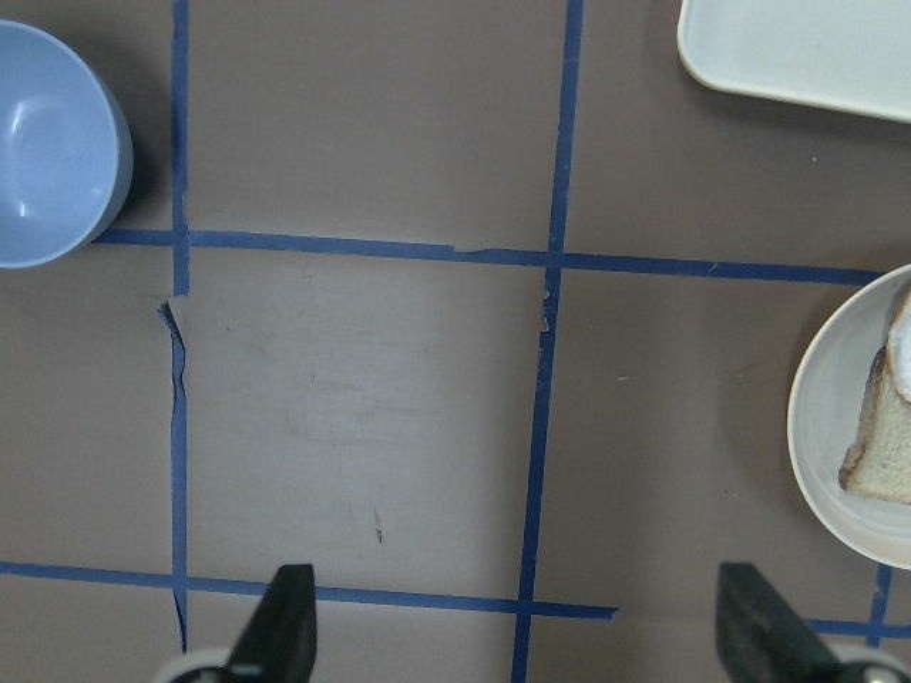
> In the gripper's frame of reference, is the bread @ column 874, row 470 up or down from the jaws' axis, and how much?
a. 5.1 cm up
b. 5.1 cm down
b
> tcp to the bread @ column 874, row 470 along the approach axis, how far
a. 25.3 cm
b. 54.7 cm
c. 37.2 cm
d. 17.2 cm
a
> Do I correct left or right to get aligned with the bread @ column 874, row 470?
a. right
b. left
a
